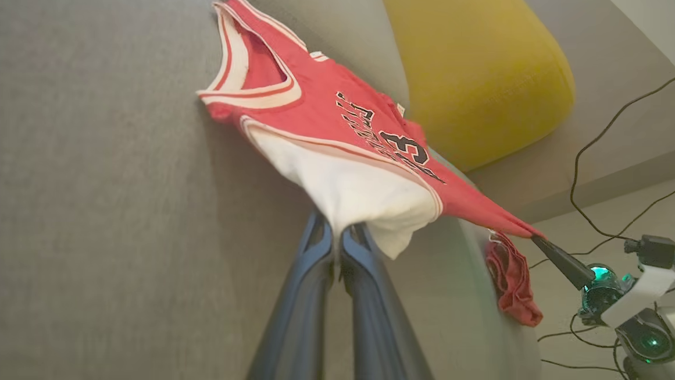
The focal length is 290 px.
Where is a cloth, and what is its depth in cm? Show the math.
Location: (504, 258)
Edge pixels: (494, 285), (529, 275)
Size in pixels = sqrt((529 - 494)**2 + (285 - 275)**2) = 36 px
Physical size ~ 5.8 cm
Depth = focal length * physical size / size in pixels = 290 * 5.8 / 36 = 46.7 cm
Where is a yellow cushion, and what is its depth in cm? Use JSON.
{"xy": [489, 75], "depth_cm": 68.3}
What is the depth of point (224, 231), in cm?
18.0
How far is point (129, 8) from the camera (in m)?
0.203
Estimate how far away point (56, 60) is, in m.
0.152
